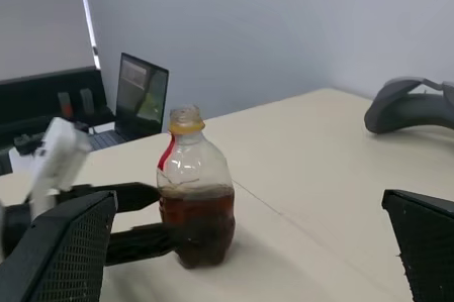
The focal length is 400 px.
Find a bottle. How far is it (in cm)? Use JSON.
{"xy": [193, 178], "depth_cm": 33.7}
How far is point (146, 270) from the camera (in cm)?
38.2
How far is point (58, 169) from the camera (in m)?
0.281
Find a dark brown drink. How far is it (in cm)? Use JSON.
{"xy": [202, 218], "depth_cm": 34.7}
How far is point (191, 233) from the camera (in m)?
0.351
